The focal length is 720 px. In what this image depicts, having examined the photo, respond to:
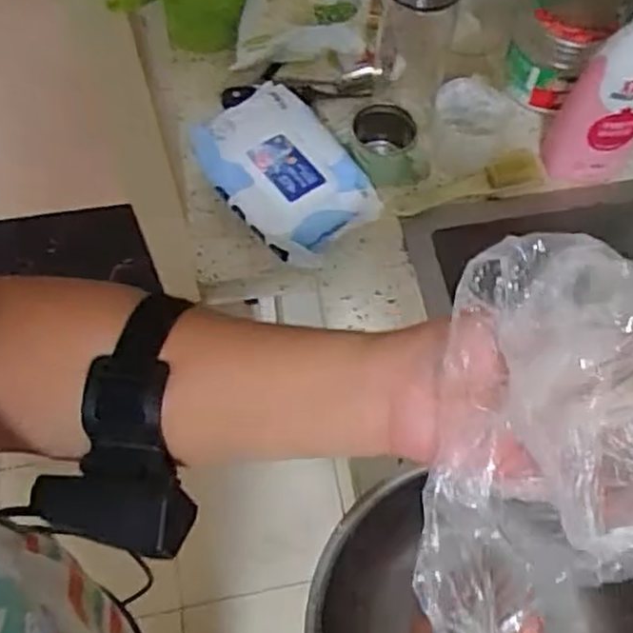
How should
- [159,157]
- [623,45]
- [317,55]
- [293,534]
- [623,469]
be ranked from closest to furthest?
[623,469]
[623,45]
[317,55]
[293,534]
[159,157]

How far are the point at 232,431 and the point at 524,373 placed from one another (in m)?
0.135

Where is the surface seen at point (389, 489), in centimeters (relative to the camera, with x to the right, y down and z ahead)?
(5.2, 12.0, 50.2)

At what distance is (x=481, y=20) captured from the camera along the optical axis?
0.791 m

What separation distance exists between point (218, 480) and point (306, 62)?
841 mm

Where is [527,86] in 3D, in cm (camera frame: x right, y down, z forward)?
(21.6, -23.4, 71.3)

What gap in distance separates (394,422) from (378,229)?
1.274 ft

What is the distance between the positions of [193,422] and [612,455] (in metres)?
0.182

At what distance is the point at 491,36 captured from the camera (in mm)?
774

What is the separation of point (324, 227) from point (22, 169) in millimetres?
2107

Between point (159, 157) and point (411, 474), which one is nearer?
point (411, 474)

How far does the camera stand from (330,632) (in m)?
0.502

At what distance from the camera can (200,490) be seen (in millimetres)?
1347

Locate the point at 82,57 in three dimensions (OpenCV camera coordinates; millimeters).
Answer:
(-683, -764, 2165)

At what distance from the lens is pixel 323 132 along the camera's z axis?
2.237 feet

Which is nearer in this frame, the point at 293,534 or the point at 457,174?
the point at 457,174

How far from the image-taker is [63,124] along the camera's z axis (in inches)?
91.91

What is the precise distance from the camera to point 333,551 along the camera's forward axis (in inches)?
19.18

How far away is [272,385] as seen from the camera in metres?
0.331

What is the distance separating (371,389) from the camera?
321mm

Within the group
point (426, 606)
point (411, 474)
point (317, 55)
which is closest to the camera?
point (426, 606)

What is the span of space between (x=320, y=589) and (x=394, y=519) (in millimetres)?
69
